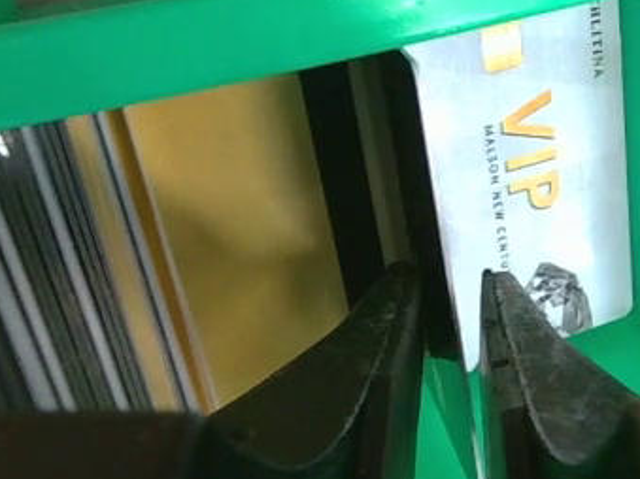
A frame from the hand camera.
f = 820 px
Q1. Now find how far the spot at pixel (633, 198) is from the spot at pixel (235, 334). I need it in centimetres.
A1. 9.0 centimetres.

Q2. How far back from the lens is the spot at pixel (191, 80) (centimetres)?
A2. 8.9 centimetres.

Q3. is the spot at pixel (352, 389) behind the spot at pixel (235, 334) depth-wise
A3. No.

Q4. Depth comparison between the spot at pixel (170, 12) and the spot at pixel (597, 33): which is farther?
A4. The spot at pixel (597, 33).

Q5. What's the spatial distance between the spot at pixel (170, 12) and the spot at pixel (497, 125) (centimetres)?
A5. 8.9 centimetres.

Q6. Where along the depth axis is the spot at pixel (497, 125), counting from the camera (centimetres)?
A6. 15.9 centimetres.

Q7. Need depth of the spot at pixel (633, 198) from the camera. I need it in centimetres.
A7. 17.2 centimetres.

